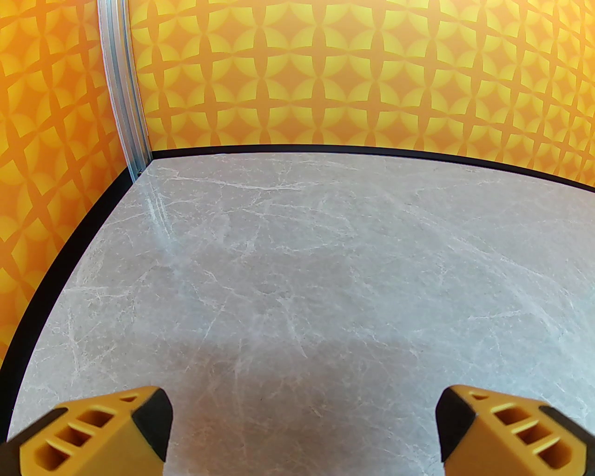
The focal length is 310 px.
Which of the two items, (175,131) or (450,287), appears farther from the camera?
(175,131)

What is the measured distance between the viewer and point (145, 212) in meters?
0.311

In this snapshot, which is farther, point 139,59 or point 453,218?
point 139,59

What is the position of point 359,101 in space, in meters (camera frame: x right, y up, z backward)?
(0.086, 0.201, -0.382)

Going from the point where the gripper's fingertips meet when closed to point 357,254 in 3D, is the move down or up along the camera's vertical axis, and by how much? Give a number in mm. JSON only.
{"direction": "up", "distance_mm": 42}

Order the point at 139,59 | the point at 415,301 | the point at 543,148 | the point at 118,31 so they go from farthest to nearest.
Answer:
the point at 543,148 → the point at 139,59 → the point at 118,31 → the point at 415,301

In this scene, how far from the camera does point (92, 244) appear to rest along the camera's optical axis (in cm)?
27.5

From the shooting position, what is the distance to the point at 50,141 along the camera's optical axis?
0.800 ft

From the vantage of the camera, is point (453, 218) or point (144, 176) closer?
point (453, 218)

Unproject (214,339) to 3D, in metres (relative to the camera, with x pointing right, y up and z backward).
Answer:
(-0.055, -0.061, -0.203)

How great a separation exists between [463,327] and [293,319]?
127 mm

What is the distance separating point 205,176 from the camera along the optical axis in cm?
36.0

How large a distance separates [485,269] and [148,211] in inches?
13.60

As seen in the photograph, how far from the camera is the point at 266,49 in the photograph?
13.38 inches

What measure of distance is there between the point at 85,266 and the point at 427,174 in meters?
0.403

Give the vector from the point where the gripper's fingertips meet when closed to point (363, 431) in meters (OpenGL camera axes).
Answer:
(0.044, -0.059, -0.063)

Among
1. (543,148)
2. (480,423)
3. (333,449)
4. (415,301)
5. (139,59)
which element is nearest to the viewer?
(480,423)

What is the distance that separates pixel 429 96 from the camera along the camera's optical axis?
0.364 m

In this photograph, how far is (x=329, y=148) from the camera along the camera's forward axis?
16.47 inches

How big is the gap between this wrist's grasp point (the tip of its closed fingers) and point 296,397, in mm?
92

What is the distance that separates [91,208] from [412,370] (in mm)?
396

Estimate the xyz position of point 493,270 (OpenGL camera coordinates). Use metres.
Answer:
(0.180, -0.019, -0.241)

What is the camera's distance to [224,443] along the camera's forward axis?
150 millimetres

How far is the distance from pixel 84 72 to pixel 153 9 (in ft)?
0.424

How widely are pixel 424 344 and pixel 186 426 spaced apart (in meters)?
0.164

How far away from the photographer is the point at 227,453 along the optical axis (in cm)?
14.5

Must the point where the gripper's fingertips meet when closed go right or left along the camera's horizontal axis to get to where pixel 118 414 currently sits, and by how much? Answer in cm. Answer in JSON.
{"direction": "left", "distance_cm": 4.4}
